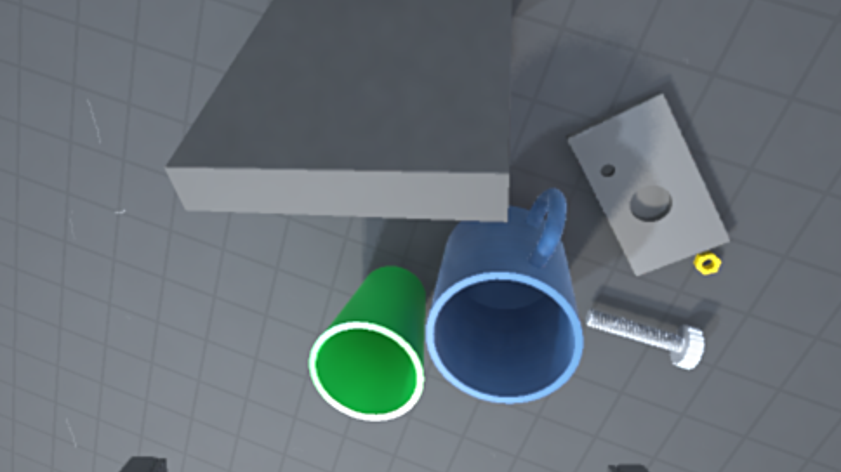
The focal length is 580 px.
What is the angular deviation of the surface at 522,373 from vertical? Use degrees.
0
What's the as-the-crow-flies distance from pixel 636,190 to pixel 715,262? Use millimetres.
75
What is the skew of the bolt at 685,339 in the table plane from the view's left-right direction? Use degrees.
14
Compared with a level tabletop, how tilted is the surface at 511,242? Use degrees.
90
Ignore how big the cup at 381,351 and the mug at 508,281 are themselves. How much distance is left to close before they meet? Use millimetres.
10
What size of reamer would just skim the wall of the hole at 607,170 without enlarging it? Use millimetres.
9
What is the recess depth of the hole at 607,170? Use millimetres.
7
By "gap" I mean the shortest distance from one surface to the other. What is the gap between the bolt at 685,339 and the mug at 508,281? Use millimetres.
24
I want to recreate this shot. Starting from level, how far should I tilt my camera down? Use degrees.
65
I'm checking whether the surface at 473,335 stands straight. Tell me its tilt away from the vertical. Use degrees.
0
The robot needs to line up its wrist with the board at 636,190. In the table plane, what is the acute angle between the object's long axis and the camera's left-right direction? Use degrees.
61
